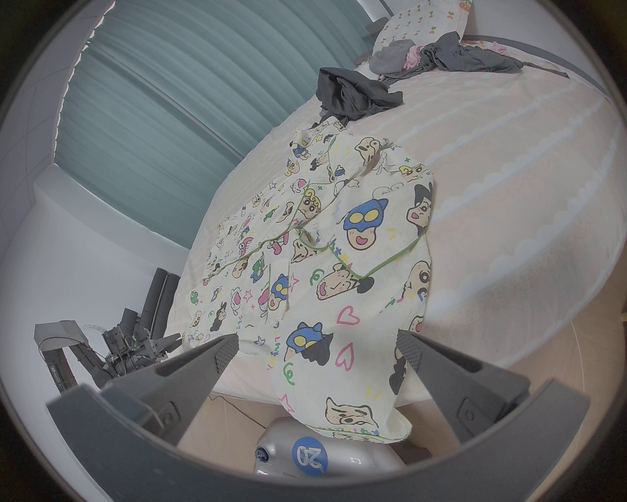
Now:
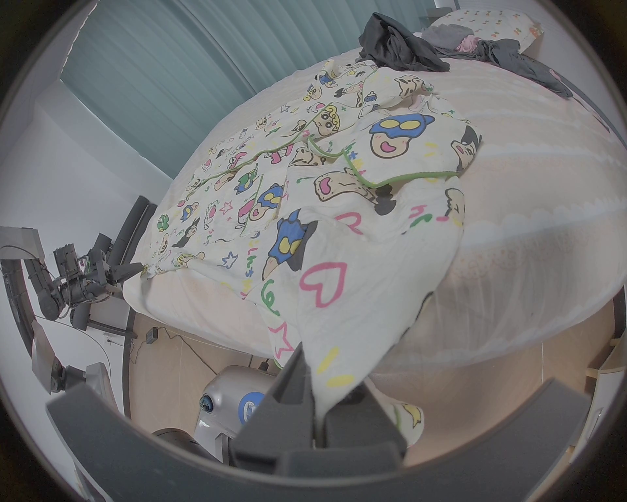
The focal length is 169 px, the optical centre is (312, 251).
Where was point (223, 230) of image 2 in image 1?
[250, 317]
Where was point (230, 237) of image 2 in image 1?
[256, 323]
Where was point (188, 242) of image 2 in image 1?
[222, 325]
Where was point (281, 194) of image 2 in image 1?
[287, 285]
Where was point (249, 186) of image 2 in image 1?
[261, 275]
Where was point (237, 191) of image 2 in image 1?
[253, 280]
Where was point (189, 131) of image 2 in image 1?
[192, 202]
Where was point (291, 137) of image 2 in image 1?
[285, 224]
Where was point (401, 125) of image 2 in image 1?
[365, 218]
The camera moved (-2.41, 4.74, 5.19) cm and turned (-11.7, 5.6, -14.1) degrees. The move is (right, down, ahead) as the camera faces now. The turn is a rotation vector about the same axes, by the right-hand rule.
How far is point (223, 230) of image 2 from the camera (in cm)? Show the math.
In image 1: (250, 317)
Lens distortion: too large to triangulate
Estimated depth ~ 19.0 cm
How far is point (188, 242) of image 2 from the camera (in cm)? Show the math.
In image 1: (222, 325)
Lens distortion: too large to triangulate
Estimated depth ~ 22.9 cm
